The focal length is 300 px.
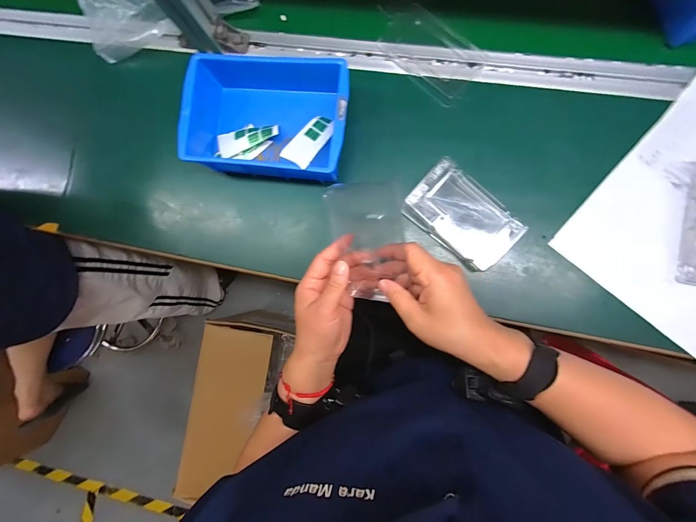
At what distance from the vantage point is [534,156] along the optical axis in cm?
37.6

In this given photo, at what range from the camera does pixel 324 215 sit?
42.2 centimetres

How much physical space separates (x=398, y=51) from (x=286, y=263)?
0.319m

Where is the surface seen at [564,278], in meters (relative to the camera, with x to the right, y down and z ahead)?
(0.263, 0.022, 0.369)

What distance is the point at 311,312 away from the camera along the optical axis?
0.317 metres

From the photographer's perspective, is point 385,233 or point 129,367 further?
point 129,367

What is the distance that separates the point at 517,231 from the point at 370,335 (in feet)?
0.897

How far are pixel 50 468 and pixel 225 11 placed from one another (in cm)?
172.9

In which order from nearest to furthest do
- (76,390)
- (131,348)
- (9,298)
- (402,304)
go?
(402,304), (9,298), (76,390), (131,348)

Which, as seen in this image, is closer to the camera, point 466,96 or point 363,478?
point 363,478

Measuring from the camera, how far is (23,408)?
75.4 centimetres

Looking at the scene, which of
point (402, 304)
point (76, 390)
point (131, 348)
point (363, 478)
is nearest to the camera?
point (363, 478)

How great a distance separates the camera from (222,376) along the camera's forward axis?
83.0 centimetres

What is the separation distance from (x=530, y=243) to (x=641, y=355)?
98.0 cm

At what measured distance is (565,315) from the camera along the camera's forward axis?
0.380 metres

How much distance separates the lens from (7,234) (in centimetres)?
44.1

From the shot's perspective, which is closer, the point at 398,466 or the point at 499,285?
the point at 398,466

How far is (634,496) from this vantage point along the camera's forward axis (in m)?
0.210

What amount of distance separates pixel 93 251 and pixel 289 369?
1.681 ft

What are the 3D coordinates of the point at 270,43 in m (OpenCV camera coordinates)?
(-0.111, -0.309, 0.432)

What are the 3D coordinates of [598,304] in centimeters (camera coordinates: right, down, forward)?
(30.6, 5.3, 37.0)

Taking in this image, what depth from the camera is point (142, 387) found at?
122.8 centimetres

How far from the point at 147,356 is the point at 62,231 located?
0.888 m
